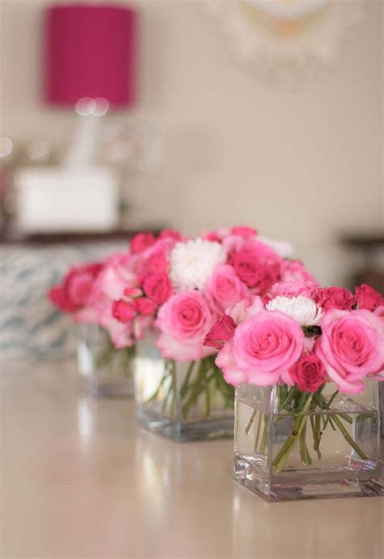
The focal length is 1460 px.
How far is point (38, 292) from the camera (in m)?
2.073
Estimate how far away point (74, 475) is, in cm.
141.0
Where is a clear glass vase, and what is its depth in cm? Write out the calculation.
Pixel: (181, 396)
Opposite edges: (134, 364), (232, 431)
Apparent size = sqrt((232 - 134)^2 + (431 - 364)^2) = 119 px
Physical size: about 12.6 cm
Distance from the camera = focal length * physical size / apparent size = 1460 * 12.6 / 119 = 154.6 cm
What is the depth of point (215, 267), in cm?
150.9
